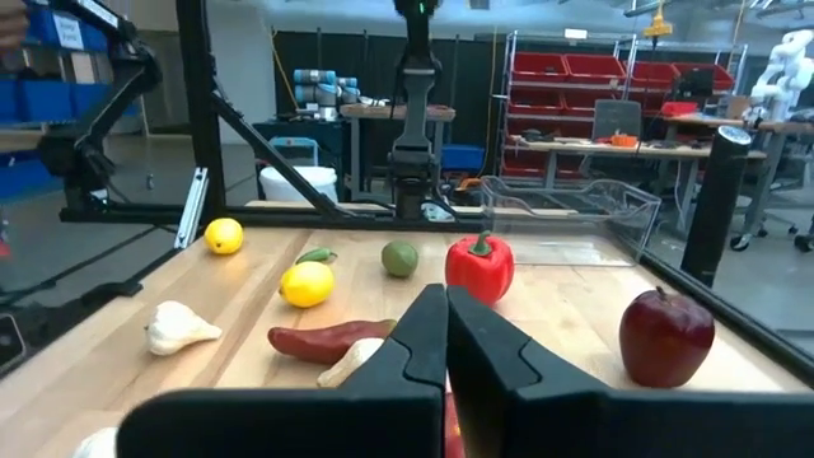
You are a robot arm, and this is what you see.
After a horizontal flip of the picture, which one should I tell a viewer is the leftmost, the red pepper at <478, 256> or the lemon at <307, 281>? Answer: the red pepper
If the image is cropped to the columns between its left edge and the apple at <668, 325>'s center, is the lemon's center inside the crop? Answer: yes
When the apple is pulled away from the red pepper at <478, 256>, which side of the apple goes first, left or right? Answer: right
